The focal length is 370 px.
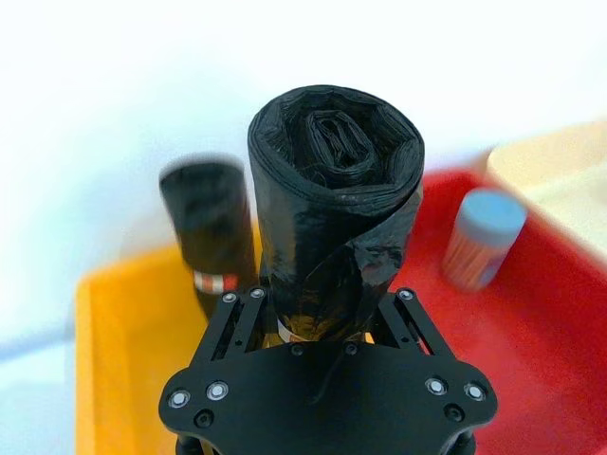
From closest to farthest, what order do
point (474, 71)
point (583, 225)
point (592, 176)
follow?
point (474, 71), point (583, 225), point (592, 176)

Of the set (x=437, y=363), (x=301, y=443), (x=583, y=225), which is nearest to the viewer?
(x=301, y=443)

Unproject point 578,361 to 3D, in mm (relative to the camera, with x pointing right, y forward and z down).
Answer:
(226, 303, 109)

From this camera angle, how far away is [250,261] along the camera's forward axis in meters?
0.257

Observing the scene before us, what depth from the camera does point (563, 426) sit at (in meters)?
0.270

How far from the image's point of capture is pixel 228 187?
214 mm

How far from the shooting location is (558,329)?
12.48 inches

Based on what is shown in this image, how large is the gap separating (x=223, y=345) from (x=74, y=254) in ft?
0.720

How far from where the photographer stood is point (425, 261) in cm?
38.3

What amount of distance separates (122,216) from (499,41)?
0.349m

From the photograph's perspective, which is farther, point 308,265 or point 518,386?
point 518,386

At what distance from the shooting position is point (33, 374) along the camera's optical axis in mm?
305

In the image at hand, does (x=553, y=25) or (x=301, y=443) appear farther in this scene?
(x=553, y=25)

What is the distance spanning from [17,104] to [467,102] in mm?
351

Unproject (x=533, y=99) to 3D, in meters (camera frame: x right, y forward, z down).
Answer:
(0.244, 0.390, -0.137)

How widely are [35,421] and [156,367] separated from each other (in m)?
0.091

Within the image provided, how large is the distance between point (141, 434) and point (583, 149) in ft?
1.873

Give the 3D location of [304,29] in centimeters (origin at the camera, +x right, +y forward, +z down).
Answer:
(0.2, 24.2, -13.0)

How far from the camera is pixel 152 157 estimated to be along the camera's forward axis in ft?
0.851

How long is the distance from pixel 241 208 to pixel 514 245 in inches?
10.10

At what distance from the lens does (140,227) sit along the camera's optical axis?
299 mm

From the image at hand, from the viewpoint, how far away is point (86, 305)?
26.9 cm

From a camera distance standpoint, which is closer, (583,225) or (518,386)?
(518,386)
